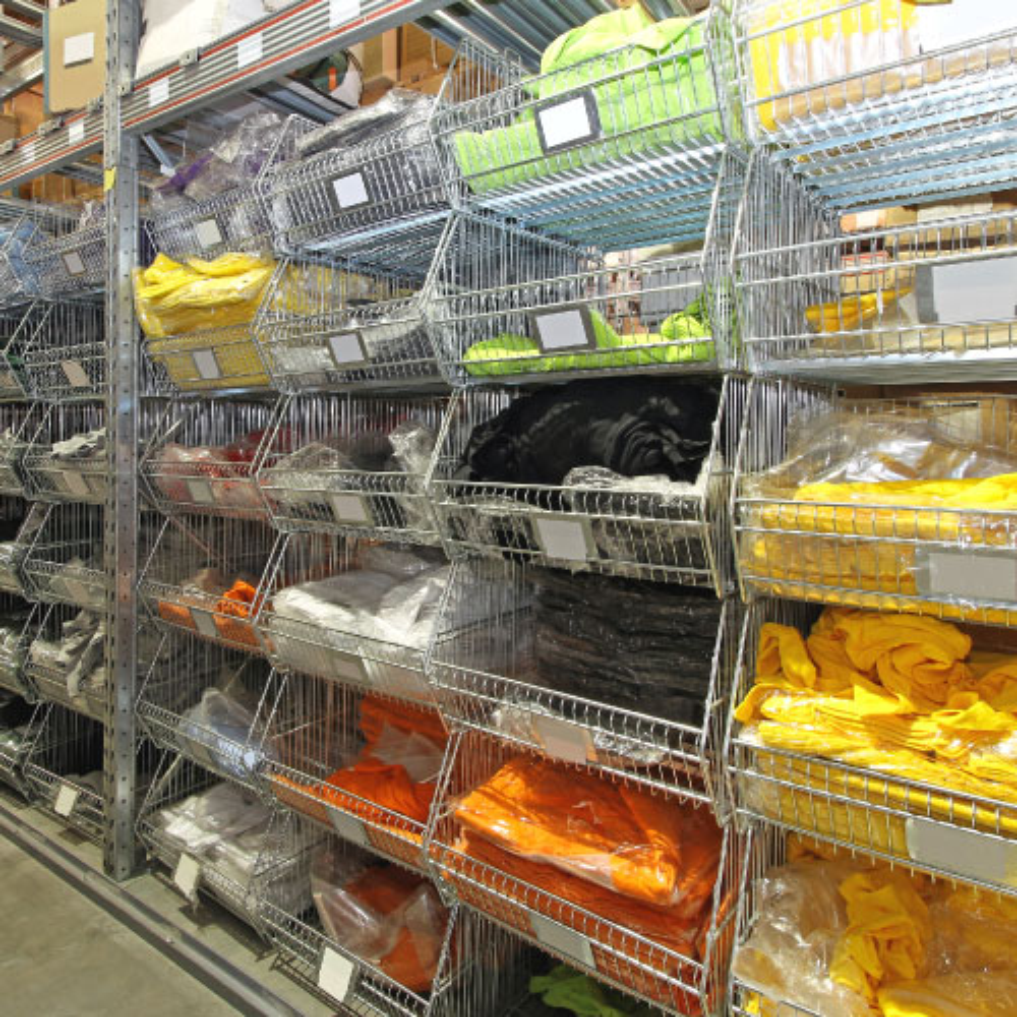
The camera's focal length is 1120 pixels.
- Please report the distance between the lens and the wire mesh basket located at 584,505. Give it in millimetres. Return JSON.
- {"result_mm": 1674}
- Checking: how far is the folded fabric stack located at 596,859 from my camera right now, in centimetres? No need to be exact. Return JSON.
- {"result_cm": 171}
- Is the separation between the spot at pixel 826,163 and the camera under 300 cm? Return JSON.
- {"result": true}
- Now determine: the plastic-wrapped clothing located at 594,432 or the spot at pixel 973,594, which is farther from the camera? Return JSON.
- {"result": "plastic-wrapped clothing located at 594,432"}
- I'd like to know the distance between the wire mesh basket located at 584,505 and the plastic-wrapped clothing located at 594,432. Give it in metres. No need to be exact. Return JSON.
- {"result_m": 0.15}
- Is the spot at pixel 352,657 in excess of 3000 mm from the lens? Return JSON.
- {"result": false}
